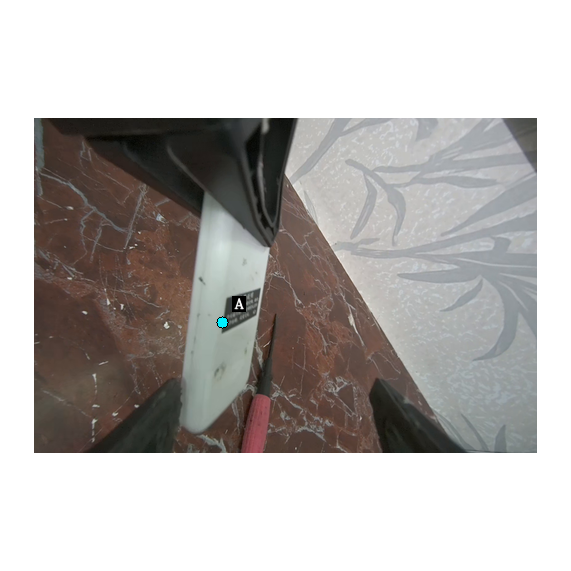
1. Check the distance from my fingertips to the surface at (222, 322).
Roughly 36 mm.
